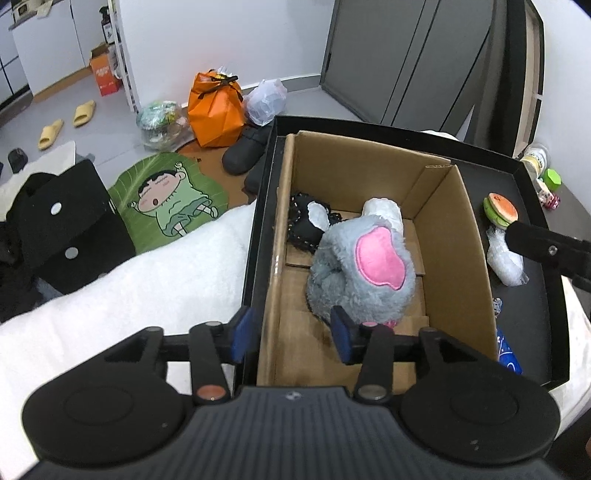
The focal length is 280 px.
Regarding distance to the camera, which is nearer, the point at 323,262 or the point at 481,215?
the point at 323,262

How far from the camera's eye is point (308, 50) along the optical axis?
107.9 centimetres

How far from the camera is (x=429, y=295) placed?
9.34 inches

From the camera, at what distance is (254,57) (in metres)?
0.982

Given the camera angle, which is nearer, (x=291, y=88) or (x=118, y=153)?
(x=118, y=153)

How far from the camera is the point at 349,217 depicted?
0.280m

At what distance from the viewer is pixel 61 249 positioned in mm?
472

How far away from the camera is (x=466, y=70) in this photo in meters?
0.636

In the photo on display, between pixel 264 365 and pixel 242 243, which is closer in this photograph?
pixel 264 365

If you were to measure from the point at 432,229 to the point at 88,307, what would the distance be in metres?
0.349

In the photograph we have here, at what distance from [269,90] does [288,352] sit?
101.1cm

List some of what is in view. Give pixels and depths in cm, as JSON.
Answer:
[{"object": "white blanket", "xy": [129, 295], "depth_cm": 22.5}, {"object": "black tray", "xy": [406, 133], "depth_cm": 33.0}, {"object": "open cardboard box", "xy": [454, 229], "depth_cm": 20.9}, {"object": "black bag", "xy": [70, 218], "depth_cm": 50.9}, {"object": "pink ear", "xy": [366, 273], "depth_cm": 17.6}, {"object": "cartoon mat", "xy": [170, 199], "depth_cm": 82.6}]

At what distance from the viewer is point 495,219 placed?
0.278 m

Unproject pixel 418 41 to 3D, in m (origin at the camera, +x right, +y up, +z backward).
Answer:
(0.464, 0.753, -0.720)

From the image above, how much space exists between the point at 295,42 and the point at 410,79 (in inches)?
21.56

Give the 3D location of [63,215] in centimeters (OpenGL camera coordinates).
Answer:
(-57.1, 7.7, -50.7)

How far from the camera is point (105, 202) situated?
1.803 ft

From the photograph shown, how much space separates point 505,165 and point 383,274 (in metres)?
0.362
